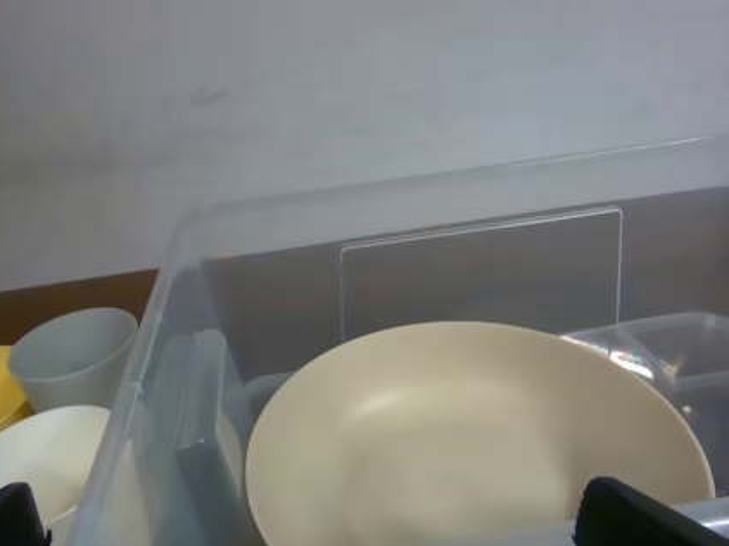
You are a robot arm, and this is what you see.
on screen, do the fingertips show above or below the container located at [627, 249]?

In the image, the fingertips are below the container located at [627, 249].

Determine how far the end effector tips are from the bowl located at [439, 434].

Estimated at 22.2 centimetres.

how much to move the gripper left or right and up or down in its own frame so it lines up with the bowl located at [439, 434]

To line the gripper up with the bowl located at [439, 434] in its own frame, it should move 6.7 centimetres right and 12.1 centimetres down.

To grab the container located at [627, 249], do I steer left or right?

Should be right.

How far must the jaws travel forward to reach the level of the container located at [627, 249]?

Roughly 28.7 centimetres.

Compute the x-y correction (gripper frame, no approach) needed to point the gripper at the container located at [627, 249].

It's 21.0 centimetres right and 5.6 centimetres down in the gripper's frame.

